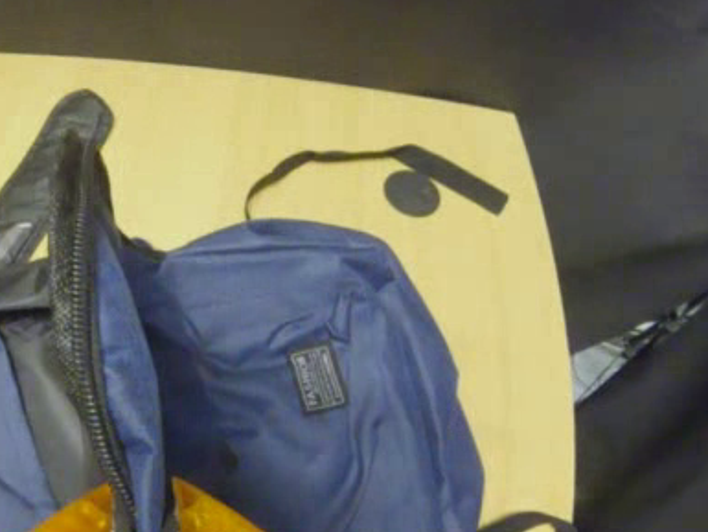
> Which of these is closer to the viewer: the surface at [291, 94] or the surface at [230, 306]?
The surface at [230, 306].
> how far the surface at [556, 496] from the surface at [628, 109]
~41.4 cm.
> Can you tell how far the surface at [556, 496] is from the camera?
~42.8 cm.
> I want to know how far the surface at [556, 52] is from the camera.
~52.2 cm.
> From where the camera is, is the surface at [628, 109] the more distant one compared to the surface at [407, 330]? (Y/N)
Y.
> What's the depth of the surface at [258, 57] in this frame?
~56.6 cm.
